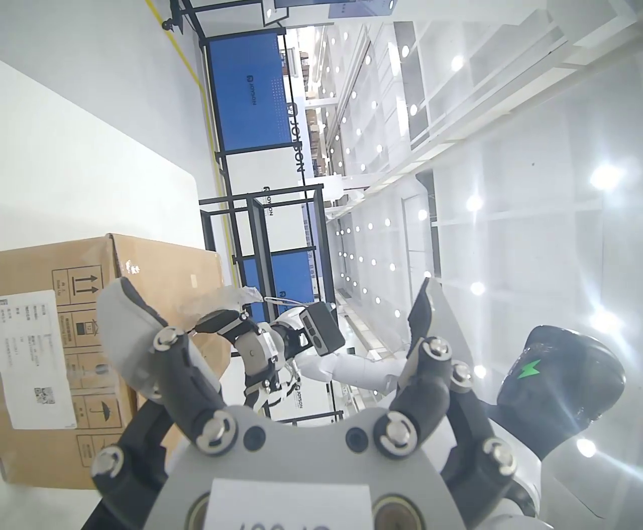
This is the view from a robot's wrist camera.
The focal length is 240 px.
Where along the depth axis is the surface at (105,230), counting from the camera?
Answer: 0.40 m
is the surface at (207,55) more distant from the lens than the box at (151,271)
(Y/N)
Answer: Y
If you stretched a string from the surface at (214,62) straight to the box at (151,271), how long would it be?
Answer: 3.95 m
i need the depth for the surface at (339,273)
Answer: 6.58 m
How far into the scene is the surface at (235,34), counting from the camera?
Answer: 2.91 m
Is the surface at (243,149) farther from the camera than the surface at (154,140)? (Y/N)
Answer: Y
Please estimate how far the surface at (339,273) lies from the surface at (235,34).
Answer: 5.15 m
